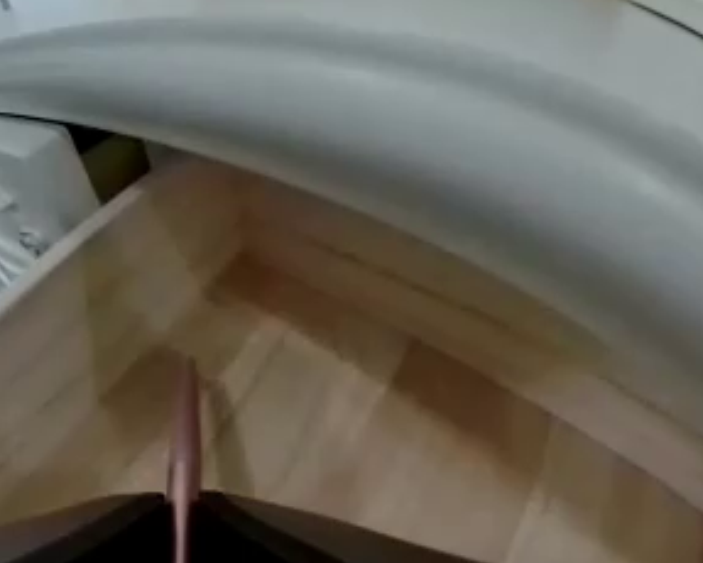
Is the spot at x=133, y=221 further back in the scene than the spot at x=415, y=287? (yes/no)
No
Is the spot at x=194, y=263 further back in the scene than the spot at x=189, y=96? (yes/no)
Yes
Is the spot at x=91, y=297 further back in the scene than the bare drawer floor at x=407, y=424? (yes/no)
No
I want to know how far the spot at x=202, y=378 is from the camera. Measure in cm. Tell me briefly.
Maybe 16.4 cm.
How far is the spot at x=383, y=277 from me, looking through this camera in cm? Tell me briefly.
That's 18.6 cm.
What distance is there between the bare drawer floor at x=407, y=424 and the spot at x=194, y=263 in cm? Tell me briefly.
13.0 cm or so.
